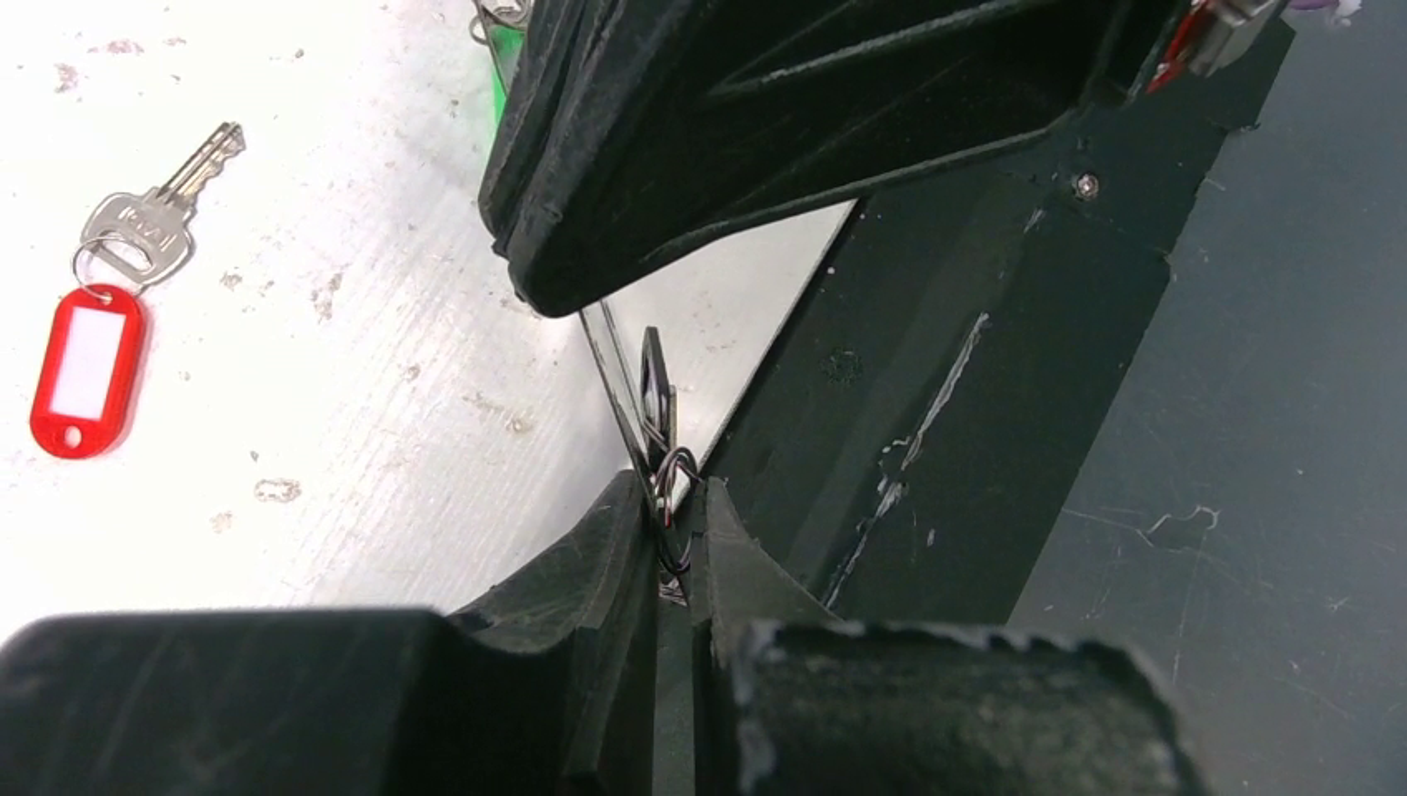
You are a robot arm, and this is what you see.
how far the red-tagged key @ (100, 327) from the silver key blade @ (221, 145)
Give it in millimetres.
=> 62 mm.
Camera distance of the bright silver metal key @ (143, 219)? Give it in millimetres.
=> 202 mm.
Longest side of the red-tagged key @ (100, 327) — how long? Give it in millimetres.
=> 49 mm.
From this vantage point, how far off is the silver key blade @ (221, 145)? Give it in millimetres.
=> 208 mm.
